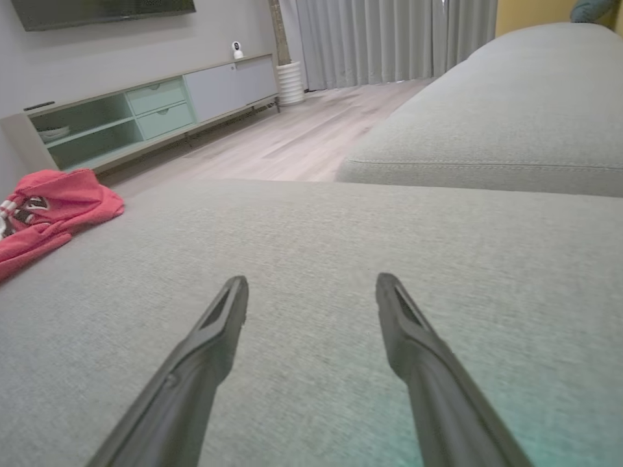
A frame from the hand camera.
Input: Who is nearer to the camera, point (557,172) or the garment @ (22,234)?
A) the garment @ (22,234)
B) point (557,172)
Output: A
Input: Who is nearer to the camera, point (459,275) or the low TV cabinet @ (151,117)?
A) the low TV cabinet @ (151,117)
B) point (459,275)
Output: B
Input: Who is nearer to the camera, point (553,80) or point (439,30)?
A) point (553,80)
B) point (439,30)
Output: A
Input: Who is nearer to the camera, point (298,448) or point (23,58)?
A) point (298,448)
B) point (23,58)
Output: A
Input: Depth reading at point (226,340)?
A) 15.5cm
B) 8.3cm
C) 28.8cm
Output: B
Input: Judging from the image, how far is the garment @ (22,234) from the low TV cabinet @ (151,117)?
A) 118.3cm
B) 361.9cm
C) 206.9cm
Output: C
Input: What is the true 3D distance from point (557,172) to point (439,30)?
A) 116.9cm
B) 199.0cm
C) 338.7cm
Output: C
